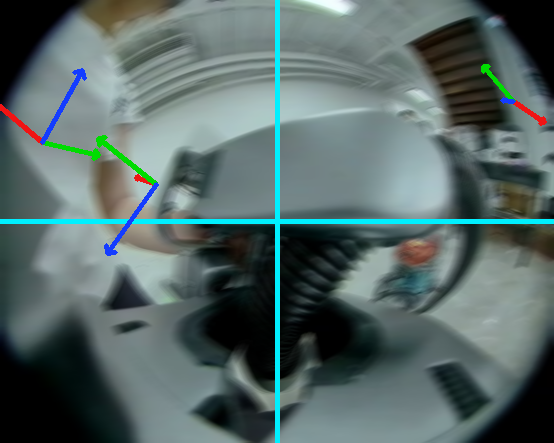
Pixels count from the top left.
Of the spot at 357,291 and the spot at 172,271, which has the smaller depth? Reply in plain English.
Going with the spot at 357,291.
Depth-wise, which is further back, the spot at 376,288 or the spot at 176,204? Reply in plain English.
The spot at 176,204 lies farther out.
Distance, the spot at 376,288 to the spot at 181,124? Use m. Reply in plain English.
Best guess: 2.85 m.
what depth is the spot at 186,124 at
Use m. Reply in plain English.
1.29 m or so.
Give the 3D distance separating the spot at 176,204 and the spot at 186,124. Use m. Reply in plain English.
They're about 1.09 m apart.
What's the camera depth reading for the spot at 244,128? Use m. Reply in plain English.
Depth: 1.50 m.
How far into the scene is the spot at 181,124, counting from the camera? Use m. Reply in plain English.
The depth is 1.27 m.
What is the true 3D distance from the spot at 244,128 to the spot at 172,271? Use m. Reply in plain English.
~2.12 m
